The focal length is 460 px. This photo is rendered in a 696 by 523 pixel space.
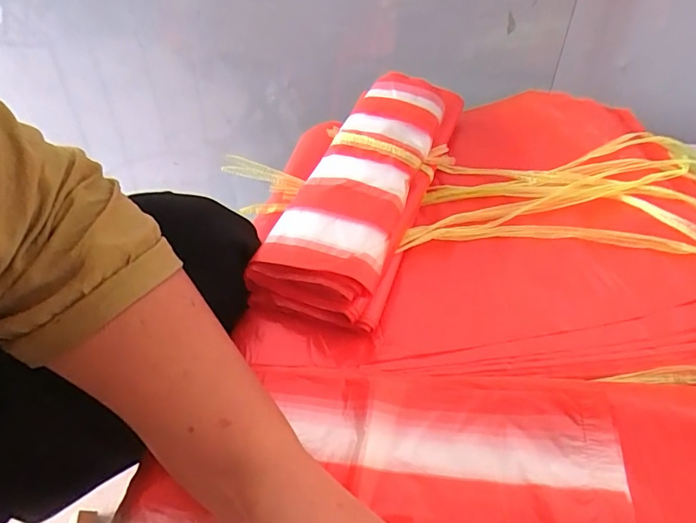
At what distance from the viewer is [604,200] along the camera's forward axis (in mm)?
455

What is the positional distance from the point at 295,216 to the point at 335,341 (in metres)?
0.113

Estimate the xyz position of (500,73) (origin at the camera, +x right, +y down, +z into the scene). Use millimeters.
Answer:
(250, -308, 754)

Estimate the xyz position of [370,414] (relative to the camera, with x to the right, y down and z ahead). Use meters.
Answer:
(0.015, 0.100, 0.300)

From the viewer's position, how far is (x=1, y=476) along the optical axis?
404 mm

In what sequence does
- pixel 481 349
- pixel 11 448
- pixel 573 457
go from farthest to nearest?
1. pixel 11 448
2. pixel 481 349
3. pixel 573 457

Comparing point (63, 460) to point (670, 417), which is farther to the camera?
point (63, 460)

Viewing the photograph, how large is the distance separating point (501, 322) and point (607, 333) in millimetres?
83

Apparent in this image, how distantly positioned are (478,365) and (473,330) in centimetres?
3.0

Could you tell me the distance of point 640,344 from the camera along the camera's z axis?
1.181 feet

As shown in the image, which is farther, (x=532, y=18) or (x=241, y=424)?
(x=532, y=18)

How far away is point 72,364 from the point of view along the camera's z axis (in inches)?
10.87

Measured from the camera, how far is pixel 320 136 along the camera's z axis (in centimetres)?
55.7

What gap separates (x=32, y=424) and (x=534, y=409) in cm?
42.1

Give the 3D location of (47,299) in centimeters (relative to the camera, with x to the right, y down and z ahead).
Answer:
(-17.2, 2.2, 26.3)

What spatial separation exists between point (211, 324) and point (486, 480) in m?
0.194

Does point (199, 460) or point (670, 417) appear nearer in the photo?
point (199, 460)

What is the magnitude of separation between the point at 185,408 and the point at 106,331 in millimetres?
64

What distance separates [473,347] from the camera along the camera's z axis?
14.30 inches

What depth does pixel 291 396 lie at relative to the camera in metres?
0.320

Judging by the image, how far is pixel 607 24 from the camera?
66.9cm

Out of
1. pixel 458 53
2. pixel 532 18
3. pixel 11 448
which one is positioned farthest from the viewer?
pixel 458 53

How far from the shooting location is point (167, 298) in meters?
0.280
